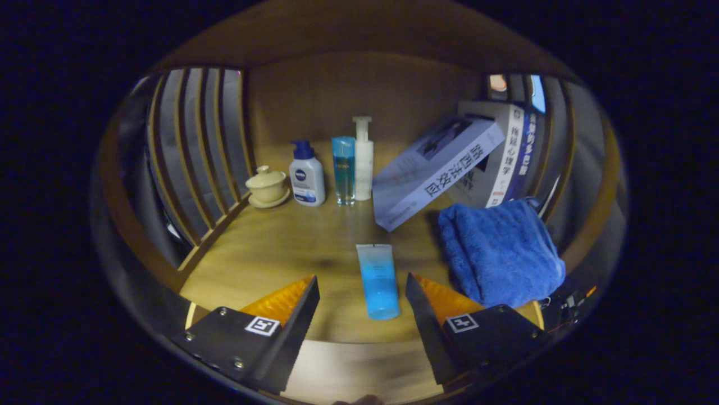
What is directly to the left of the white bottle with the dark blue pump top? A pale cream lidded cup on a saucer is directly to its left.
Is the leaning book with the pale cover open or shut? The leaning book is shut.
Length of the straight line joining the blue tube at pixel <378, 280> and the point at <365, 320>? That's roughly 5.4 cm.
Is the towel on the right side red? No, the towel on the right side is blue.
